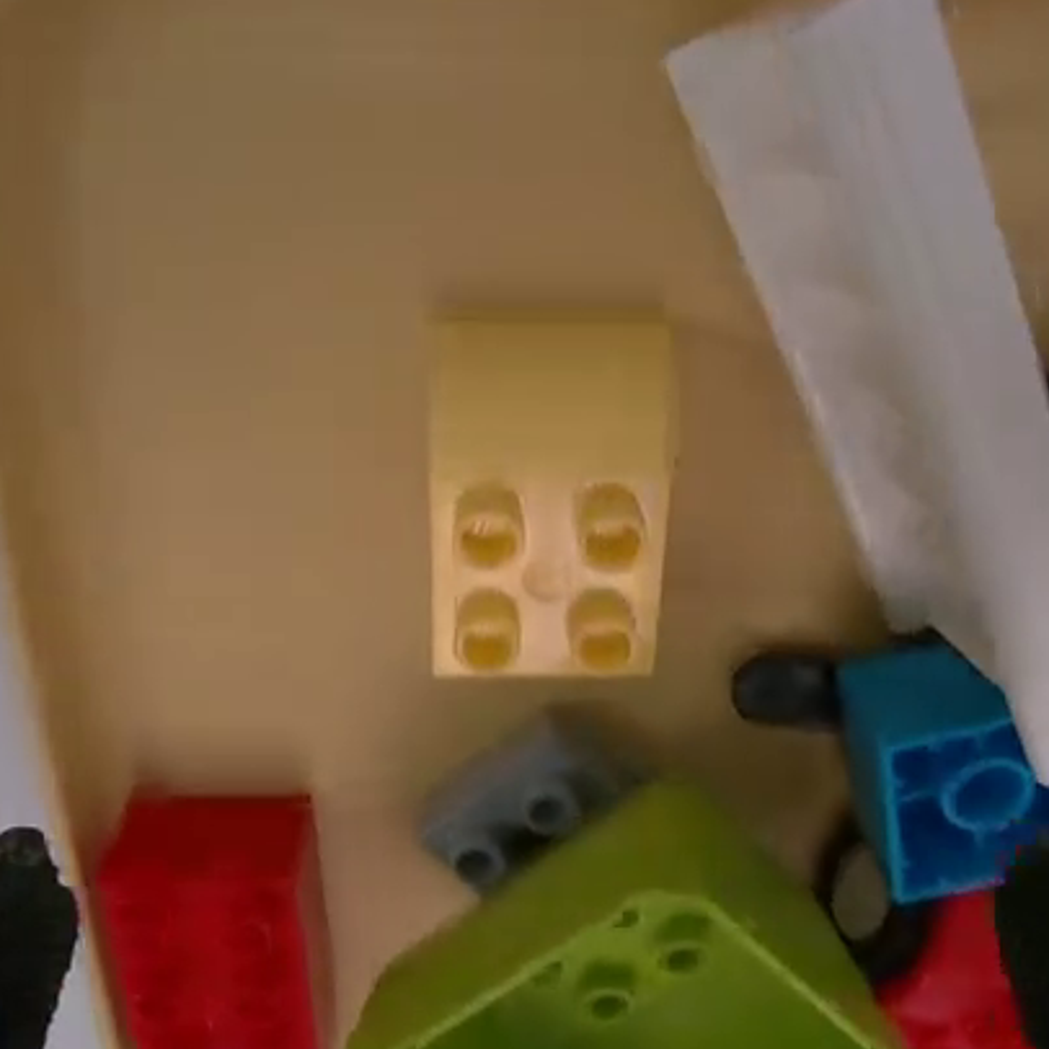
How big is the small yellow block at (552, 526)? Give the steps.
Real span ≈ 5.0 cm
Endpoints: (552, 319), (552, 675)
Apparent span = 675 - 319 = 356 px
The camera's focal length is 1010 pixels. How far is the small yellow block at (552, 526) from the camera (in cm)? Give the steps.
Depth = focal length × real span / apparent span = 1010 × 5.0 / 356 = 14.2 cm
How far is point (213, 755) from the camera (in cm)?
17.5
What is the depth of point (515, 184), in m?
0.14
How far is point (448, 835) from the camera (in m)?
0.17
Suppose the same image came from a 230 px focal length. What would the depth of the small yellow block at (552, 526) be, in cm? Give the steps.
Depth = focal length × real span / apparent span = 230 × 5.0 / 356 = 3.2 cm
